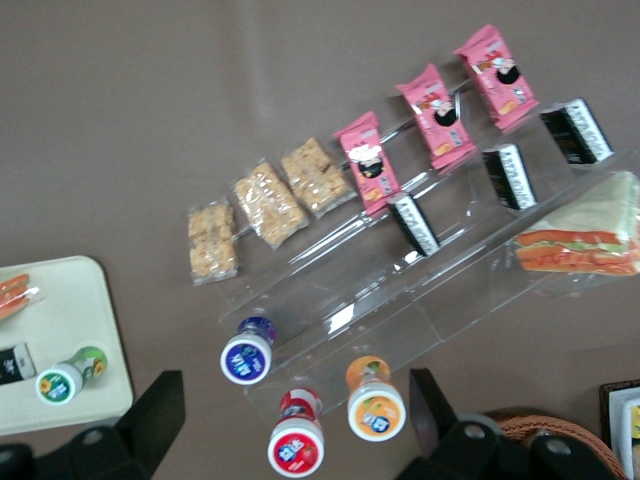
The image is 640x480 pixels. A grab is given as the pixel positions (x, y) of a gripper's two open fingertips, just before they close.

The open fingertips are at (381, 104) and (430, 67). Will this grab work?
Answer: No

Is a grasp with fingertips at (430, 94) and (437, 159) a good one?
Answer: No

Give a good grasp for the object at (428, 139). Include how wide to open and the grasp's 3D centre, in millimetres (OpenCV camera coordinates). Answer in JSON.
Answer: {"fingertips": [[408, 138], [457, 108]], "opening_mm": 77, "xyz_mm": [147, -159, 520]}

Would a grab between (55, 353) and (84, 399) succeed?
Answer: Yes

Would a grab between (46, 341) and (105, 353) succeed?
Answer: No

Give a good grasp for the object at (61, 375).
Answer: [[54, 356], [87, 395]]

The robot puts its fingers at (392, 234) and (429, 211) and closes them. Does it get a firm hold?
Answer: Yes

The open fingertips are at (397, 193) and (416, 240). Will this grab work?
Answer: No

